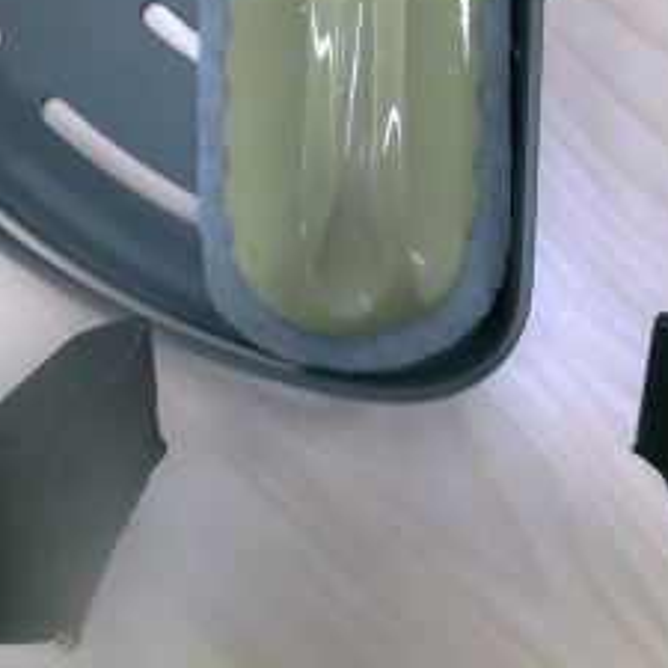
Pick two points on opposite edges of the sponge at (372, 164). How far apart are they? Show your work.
True size ≈ 7.5 cm
Edge pixels: (200, 164), (509, 164)
Apparent size = 509 − 200 = 309 px
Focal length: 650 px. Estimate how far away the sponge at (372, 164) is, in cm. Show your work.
Depth = focal length × true size / apparent size = 650 × 7.5 / 309 = 15.8 cm
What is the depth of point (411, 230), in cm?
14.3
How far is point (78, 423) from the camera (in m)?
0.072
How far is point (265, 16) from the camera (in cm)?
14.4
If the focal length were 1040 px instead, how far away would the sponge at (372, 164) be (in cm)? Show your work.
Depth = focal length × true size / apparent size = 1040 × 7.5 / 309 = 25.2 cm
